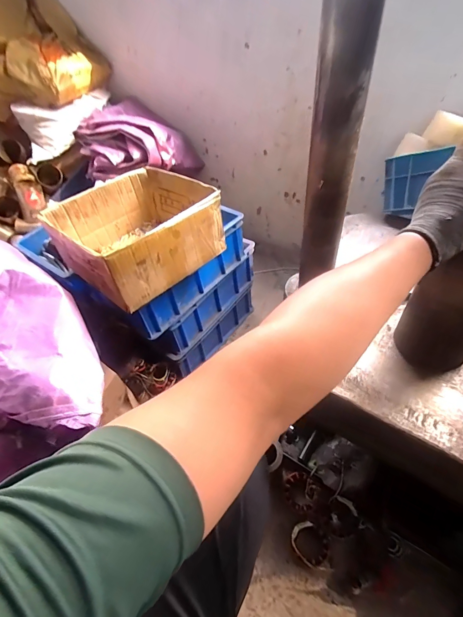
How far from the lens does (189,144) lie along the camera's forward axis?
1312 millimetres

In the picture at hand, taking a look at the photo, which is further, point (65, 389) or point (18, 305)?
point (18, 305)

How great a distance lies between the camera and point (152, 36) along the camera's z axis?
1.125 metres

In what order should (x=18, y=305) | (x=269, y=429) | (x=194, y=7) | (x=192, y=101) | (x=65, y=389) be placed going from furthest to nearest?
(x=192, y=101) > (x=194, y=7) > (x=18, y=305) > (x=65, y=389) > (x=269, y=429)

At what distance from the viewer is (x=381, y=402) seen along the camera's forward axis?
0.504 metres

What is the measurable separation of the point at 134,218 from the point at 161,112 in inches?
27.55

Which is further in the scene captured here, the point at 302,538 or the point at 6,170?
the point at 6,170

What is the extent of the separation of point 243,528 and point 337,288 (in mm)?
337

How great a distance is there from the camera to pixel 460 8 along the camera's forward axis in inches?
28.76

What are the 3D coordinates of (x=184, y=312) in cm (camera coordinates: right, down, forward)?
(-12.5, 1.1, 87.4)

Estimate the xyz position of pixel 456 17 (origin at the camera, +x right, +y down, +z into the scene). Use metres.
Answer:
(0.506, -0.654, 0.743)

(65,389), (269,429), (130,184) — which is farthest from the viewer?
(130,184)

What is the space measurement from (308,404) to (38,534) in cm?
20.6

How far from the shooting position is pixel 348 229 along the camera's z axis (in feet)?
2.481

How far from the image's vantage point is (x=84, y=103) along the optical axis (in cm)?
123.5

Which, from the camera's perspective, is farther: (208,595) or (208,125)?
(208,125)

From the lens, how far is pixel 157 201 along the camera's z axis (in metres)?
0.876

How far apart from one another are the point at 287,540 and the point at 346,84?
2.815ft

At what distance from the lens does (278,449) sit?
0.757 m

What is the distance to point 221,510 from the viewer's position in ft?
0.752

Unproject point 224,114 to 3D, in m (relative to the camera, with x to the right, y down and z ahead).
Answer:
(-0.024, -0.693, 1.177)

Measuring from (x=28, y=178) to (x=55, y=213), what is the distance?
66.4 cm

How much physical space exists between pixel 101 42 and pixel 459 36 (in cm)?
118.6
